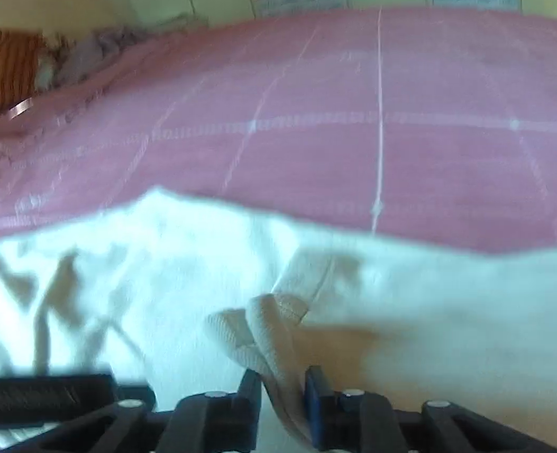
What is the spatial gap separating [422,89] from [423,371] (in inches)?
14.90

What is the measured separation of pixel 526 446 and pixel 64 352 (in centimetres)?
28.8

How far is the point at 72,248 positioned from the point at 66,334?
0.424 ft

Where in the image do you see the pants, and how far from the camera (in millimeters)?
[449, 338], 203 millimeters

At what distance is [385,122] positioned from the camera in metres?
0.410

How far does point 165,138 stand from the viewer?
1.656ft

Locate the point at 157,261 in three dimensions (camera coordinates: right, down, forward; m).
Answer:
(-0.100, 0.027, 0.315)

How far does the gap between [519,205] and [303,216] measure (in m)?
0.184

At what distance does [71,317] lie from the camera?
277 millimetres

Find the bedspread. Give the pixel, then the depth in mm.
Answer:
(396,110), 425 mm

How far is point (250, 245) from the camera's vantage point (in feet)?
0.961

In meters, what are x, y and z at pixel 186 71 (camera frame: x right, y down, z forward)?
(-0.198, -0.344, 0.802)

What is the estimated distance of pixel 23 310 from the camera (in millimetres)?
280

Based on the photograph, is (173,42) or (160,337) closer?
(160,337)

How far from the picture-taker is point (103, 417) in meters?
0.077

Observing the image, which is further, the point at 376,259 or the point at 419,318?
the point at 376,259

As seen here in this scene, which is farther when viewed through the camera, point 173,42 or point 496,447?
point 173,42

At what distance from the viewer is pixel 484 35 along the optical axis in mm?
685

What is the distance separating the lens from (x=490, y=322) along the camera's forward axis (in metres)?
0.203
